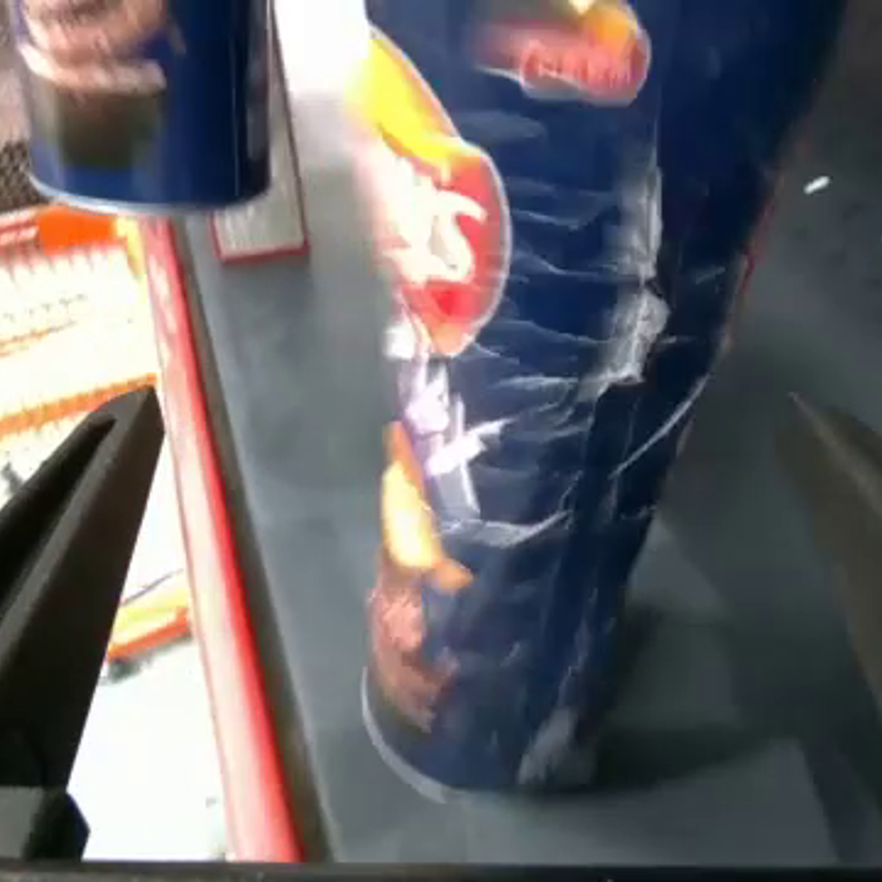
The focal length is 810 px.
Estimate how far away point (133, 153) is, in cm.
20.1
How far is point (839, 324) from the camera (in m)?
0.387
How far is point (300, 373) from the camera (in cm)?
36.9
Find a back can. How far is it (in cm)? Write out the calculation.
Pixel: (140, 69)
Edge pixels: (28, 106), (268, 106)
Apparent size = 268 - 28 = 240 px
Physical size ≈ 5.9 cm
Distance = focal length × physical size / apparent size = 810 × 5.9 / 240 = 19.9 cm
